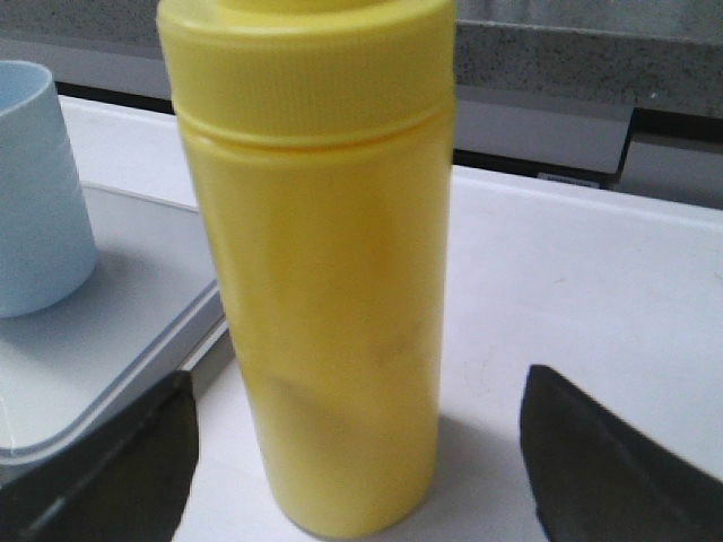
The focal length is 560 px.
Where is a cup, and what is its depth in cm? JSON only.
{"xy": [49, 254], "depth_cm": 21.7}
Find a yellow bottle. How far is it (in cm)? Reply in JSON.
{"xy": [314, 104], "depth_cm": 9.6}
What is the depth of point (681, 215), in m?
0.332
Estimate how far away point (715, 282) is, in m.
0.284
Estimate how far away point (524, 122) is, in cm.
36.6
